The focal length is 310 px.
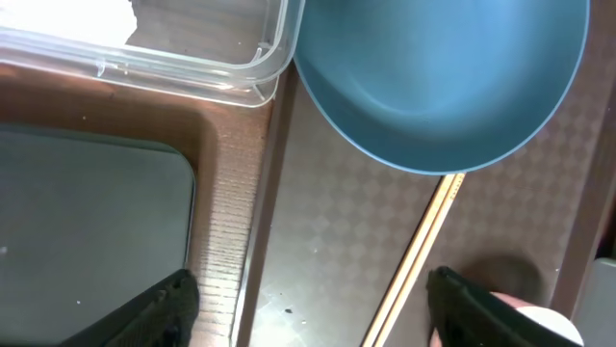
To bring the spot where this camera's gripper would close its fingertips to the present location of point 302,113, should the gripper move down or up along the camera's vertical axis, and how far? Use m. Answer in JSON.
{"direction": "up", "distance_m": 0.080}

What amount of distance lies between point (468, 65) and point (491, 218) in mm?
132

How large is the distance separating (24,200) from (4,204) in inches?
0.50

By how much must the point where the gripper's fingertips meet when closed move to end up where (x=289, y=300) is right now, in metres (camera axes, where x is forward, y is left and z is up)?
(0.159, 0.016, -0.069)

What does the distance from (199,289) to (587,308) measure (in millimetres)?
353

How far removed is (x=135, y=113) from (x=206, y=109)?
5.0cm

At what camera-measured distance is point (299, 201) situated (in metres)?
0.245

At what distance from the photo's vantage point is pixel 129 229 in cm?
23.0

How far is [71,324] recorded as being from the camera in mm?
232

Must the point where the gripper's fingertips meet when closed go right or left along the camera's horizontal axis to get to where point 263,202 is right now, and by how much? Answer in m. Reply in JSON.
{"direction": "left", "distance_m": 0.035}

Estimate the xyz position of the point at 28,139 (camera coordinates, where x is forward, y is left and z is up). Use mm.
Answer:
(213, 195, 24)

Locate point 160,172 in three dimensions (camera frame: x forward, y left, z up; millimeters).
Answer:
(228, 110, 2)

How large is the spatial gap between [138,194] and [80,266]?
6.9 centimetres

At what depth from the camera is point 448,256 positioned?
269 mm

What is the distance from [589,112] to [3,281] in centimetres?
48.6

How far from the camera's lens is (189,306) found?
0.294ft

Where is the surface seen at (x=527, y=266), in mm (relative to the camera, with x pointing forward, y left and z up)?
(283, -199, -84)

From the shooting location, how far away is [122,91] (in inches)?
8.60

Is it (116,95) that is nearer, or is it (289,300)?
(116,95)

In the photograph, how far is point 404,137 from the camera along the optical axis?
24.1 centimetres

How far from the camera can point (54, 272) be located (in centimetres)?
22.6

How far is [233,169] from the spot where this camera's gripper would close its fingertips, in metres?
0.156

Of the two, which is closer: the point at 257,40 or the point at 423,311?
the point at 257,40

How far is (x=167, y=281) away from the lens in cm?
8.1
